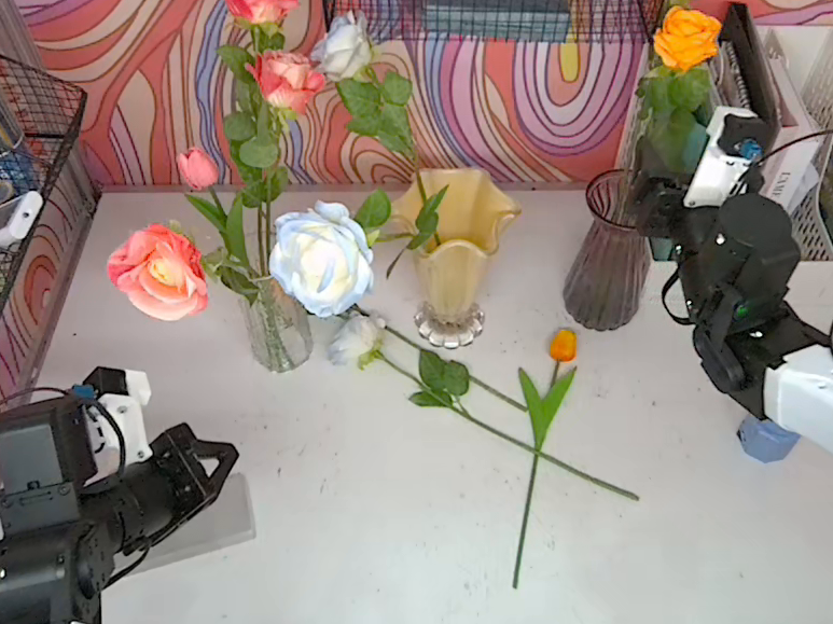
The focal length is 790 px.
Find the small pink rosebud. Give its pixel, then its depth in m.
(200, 170), 0.821 m
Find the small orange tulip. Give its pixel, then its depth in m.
(564, 344), 1.025 m
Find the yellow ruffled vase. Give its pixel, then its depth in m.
(452, 278), 0.944 m
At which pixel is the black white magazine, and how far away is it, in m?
(749, 66), 0.941 m
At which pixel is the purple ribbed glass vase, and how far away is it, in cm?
(608, 268), 109.3 cm
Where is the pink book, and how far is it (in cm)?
(793, 156), 91.2 cm
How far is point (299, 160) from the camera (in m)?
1.222
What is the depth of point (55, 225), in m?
1.187
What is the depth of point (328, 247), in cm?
59.9
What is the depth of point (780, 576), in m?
0.874
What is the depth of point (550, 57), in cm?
110.0
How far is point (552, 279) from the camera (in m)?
1.114
